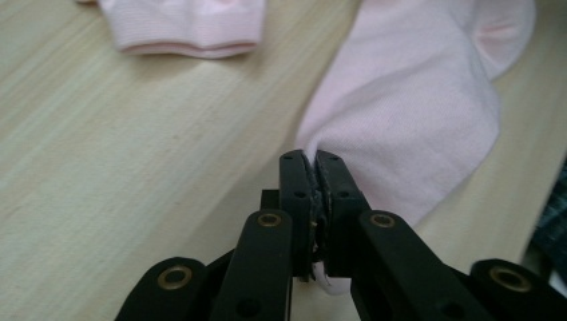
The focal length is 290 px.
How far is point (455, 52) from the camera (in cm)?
10.8
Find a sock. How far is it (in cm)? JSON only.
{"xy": [404, 106], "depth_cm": 9.7}
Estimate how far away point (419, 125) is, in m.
0.094
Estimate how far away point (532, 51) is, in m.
0.163
